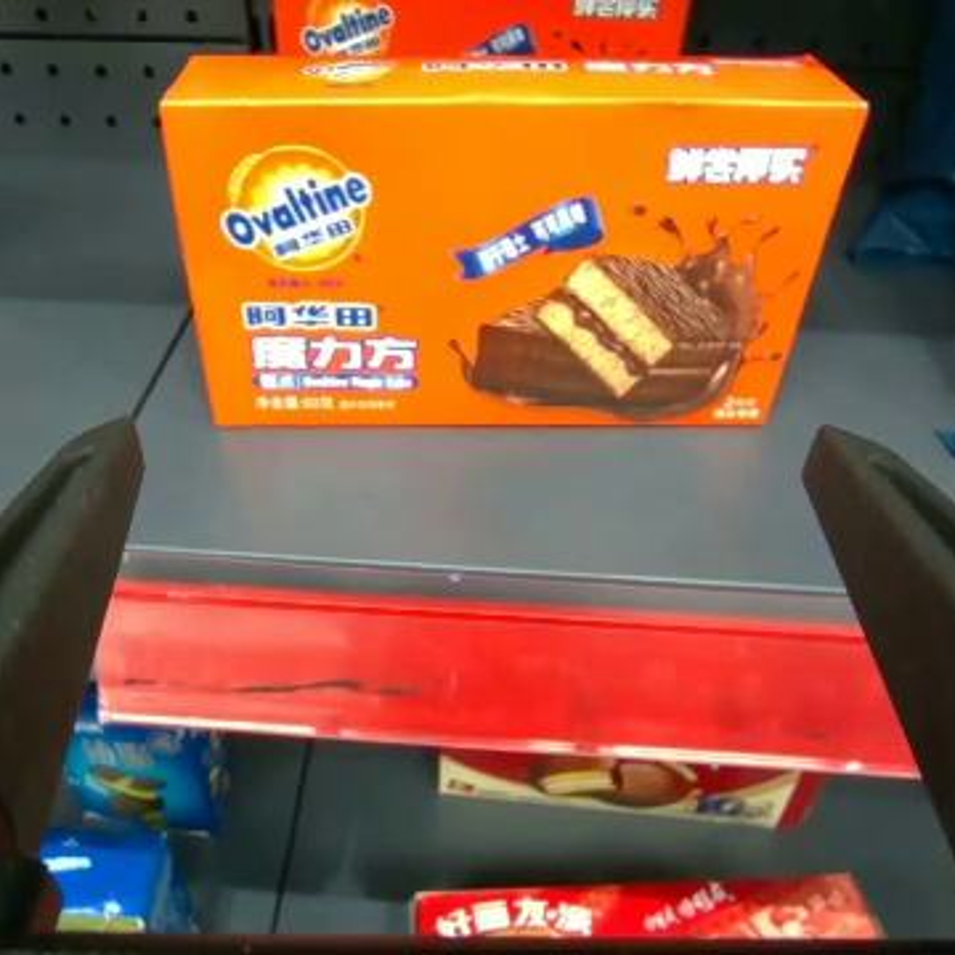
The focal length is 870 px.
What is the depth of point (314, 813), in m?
0.627
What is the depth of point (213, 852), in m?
0.605
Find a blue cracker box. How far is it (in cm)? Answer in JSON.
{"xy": [112, 866], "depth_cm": 48.7}
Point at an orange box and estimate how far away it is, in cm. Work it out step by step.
Pixel: (502, 240)
Opposite edges: (181, 241), (823, 241)
Size in pixels = 823 − 181 = 642 px
Physical size ≈ 18.6 cm
Distance from the camera = focal length × physical size ÷ size in pixels = 870 × 18.6 ÷ 642 = 25.2 cm
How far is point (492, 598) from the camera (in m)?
0.237
